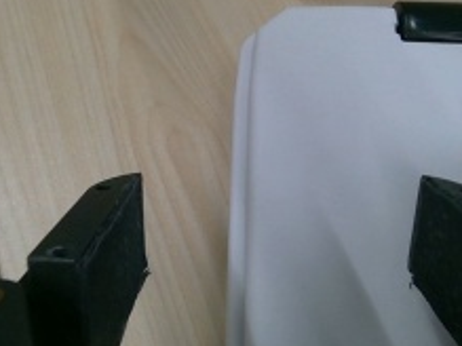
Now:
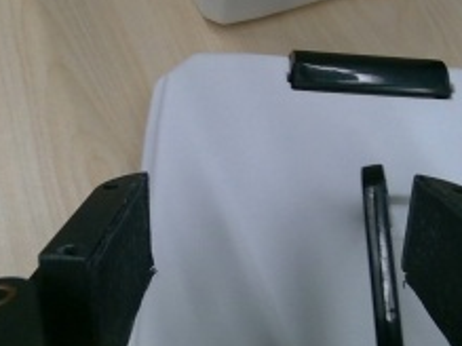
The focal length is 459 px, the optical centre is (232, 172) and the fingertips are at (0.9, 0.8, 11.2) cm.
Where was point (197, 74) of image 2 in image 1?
[291, 30]
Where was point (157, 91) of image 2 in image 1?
[245, 51]
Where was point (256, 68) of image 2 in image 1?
[358, 20]
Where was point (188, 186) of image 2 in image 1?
[284, 154]
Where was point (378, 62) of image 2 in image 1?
out of view
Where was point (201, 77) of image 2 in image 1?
[296, 32]
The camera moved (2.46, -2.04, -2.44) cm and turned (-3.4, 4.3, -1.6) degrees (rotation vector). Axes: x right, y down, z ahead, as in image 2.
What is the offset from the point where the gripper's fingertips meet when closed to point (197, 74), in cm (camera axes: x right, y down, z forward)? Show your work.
Same point in image 1: (291, 30)
Lens distortion: small
Without the rotation = (291, 30) rotated by (3.4, -4.3, 1.6) degrees = (261, 2)
Disparity in y = 2 − 74 = -72 px
Pixels from centre = 2 − 172 = -170 px
Depth = (focal length × move down − pixels from centre × move ahead) ÷ disparity = (459 × (-2.04) − (-170) × (-2.44)) ÷ (-72) = (-936.36 − 414.8) ÷ (-72) = -1351.16 ÷ (-72) = 18.8 cm
Right of the camera = (x − centre x) × depth ÷ focal length = (197 − 232) × 18.8 ÷ 459 = -1.4 cm
Down from the camera = (y − centre y) × depth ÷ focal length = (74 − 172) × 18.8 ÷ 459 = -4.0 cm
Offset = (right, down, depth) − fingertips = (-1.4, -4.0, 18.8) − (0.9, 0.8, 11.2) = (-2.3, -4.8, 7.6) cm
If I closed now, would that point be between the fingertips? no
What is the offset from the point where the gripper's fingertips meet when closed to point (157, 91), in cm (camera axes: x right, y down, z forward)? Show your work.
Same point in image 1: (245, 51)
Lens distortion: small
Without the rotation = (245, 51) rotated by (3.4, -4.3, 1.6) degrees = (214, 21)
Disparity in y = 21 − 91 = -70 px
Pixels from centre = 21 − 172 = -151 px
Depth = (focal length × move down − pixels from centre × move ahead) ÷ disparity = (459 × (-2.04) − (-151) × (-2.44)) ÷ (-70) = (-936.36 − 368.44) ÷ (-70) = -1304.8 ÷ (-70) = 18.6 cm
Right of the camera = (x − centre x) × depth ÷ focal length = (157 − 232) × 18.6 ÷ 459 = -3.0 cm
Down from the camera = (y − centre y) × depth ÷ focal length = (91 − 172) × 18.6 ÷ 459 = -3.3 cm
Offset = (right, down, depth) − fingertips = (-3.0, -3.3, 18.6) − (0.9, 0.8, 11.2) = (-3.9, -4.1, 7.4) cm
If I closed now, would that point be between the fingertips? no
